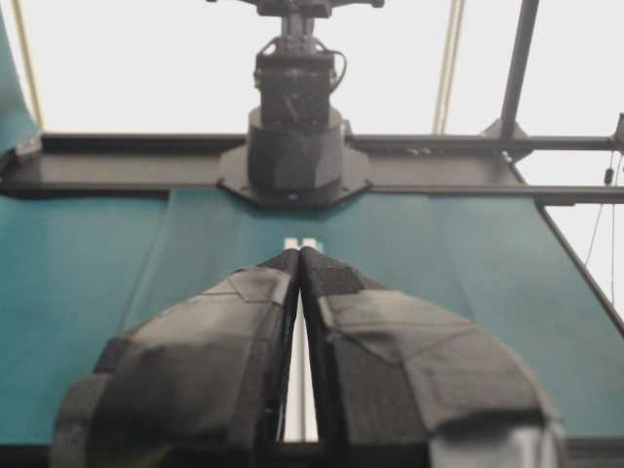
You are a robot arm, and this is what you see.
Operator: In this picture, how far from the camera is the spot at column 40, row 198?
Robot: 732 mm.
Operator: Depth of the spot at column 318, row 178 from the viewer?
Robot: 714 mm.
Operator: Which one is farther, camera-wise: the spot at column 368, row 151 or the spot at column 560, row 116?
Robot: The spot at column 560, row 116.
